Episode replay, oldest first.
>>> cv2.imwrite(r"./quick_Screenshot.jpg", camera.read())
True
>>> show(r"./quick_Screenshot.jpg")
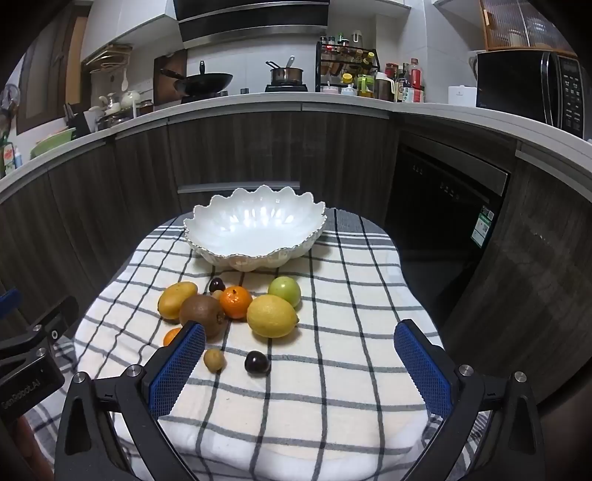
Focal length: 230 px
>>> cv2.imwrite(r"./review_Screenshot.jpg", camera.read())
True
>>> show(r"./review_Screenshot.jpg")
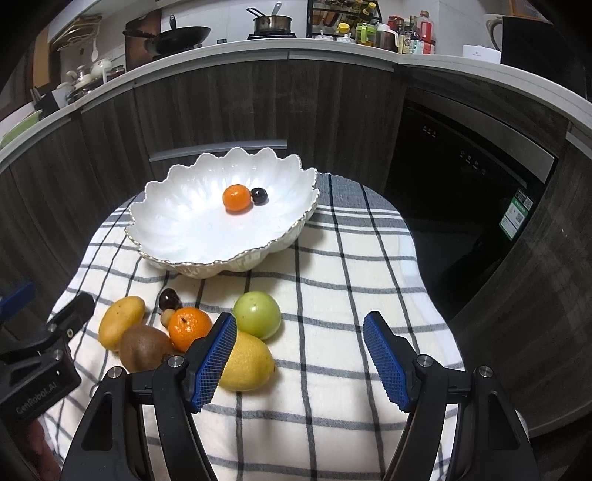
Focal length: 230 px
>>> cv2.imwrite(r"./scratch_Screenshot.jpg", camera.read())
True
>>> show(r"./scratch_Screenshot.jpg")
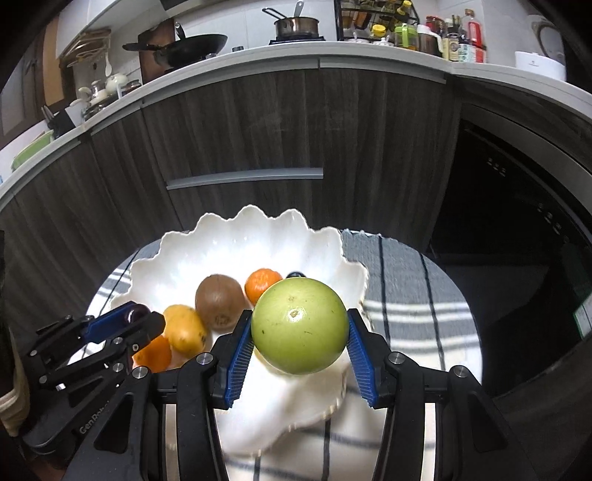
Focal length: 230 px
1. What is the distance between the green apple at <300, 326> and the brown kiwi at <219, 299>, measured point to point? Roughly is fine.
15 centimeters
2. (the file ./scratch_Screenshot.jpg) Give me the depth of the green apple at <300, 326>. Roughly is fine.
9 centimeters
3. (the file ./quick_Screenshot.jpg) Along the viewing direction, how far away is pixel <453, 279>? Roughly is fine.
49 centimeters
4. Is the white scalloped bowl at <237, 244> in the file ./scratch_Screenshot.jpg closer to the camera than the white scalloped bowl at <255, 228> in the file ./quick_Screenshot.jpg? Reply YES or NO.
YES
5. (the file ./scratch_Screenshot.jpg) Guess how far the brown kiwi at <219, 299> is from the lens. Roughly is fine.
21 centimeters
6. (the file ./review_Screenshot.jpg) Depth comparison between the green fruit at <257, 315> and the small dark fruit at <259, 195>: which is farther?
The small dark fruit
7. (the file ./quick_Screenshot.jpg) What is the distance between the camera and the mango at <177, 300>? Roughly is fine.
29 centimeters
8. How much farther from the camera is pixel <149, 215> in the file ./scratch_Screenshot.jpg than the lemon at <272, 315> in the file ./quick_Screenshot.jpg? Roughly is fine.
58 centimeters
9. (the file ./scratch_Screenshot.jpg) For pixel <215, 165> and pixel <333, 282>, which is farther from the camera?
Pixel <215, 165>
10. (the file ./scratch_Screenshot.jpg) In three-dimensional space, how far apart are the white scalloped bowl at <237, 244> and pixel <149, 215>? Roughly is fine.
81 centimeters
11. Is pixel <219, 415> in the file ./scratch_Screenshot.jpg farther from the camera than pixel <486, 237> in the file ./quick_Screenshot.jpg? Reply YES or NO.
NO
